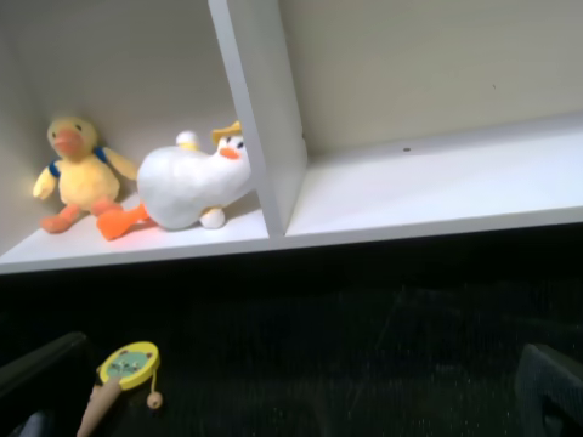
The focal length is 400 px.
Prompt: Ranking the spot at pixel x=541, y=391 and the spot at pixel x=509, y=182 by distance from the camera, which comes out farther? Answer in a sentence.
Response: It would be the spot at pixel x=509, y=182.

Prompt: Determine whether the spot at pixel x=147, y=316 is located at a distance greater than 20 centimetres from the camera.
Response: Yes.

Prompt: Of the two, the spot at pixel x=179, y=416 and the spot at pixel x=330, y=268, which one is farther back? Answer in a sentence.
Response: It would be the spot at pixel x=330, y=268.

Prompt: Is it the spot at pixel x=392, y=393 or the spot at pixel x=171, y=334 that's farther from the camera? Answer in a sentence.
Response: It's the spot at pixel x=171, y=334.

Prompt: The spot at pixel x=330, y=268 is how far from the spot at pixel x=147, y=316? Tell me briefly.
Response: approx 18.4 centimetres

